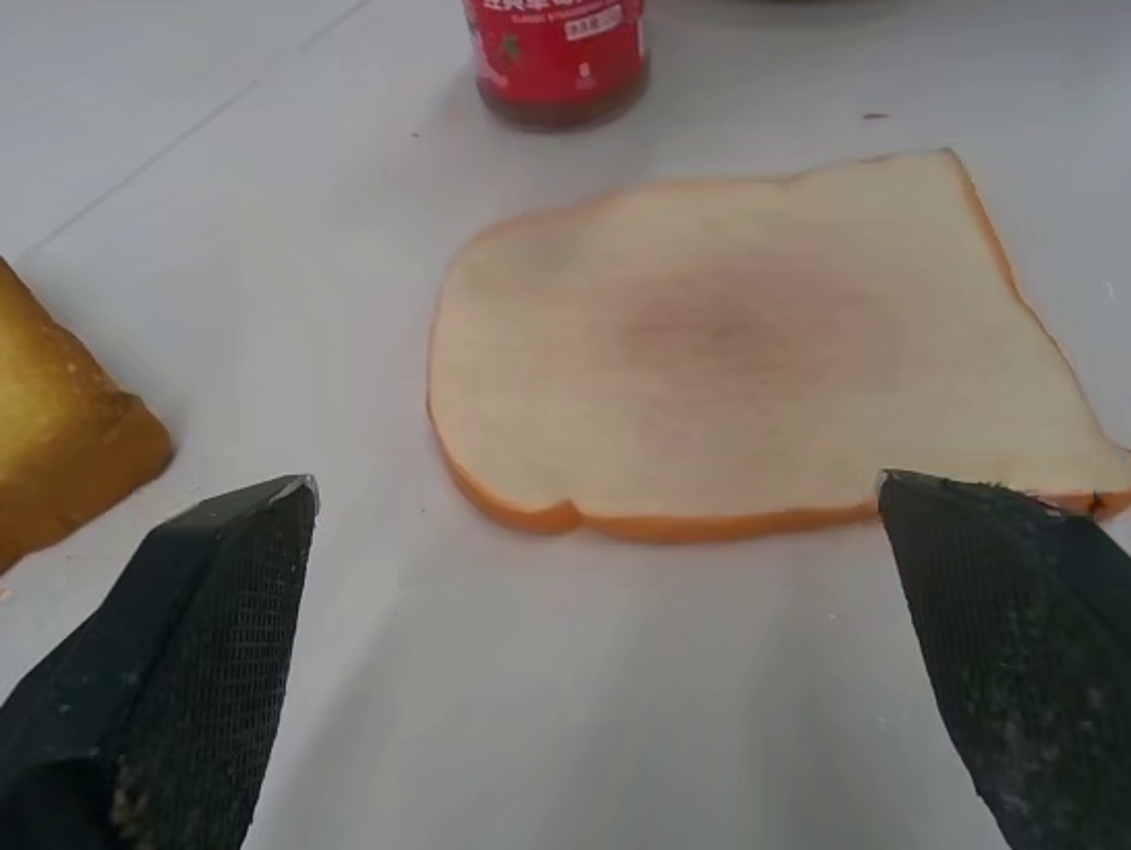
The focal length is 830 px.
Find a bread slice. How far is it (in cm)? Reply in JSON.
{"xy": [670, 361], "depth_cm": 17.6}
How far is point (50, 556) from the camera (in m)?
0.182
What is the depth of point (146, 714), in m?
0.061
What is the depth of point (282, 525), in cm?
9.3
